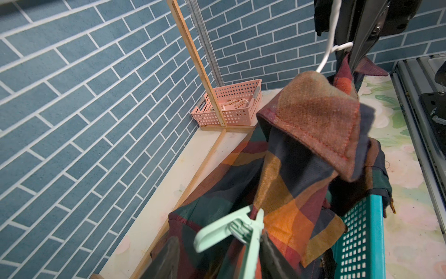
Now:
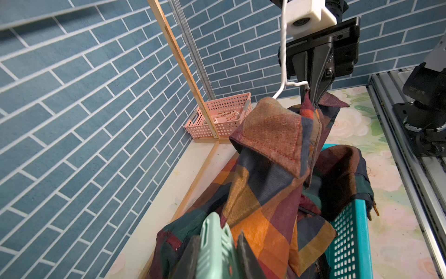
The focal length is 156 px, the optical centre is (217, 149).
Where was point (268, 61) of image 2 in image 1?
[281, 45]
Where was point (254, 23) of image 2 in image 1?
[268, 2]
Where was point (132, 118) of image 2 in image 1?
[138, 102]
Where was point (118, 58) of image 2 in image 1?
[123, 38]
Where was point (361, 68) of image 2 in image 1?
[386, 53]
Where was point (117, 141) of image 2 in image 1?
[123, 124]
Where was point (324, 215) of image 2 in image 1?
[334, 209]
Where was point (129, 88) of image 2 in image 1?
[136, 71]
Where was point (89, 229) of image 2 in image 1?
[95, 210]
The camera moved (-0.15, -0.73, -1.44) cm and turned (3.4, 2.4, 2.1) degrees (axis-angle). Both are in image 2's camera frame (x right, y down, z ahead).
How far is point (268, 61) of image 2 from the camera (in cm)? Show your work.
Same point in image 1: (281, 45)
Lens distortion: small, but non-square pixels can throw off triangulation
Depth by eye ≈ 71.2 cm
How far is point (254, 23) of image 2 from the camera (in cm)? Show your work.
Same point in image 1: (268, 2)
Lens distortion: small, but non-square pixels can throw off triangulation
Depth by eye ≈ 63.8 cm
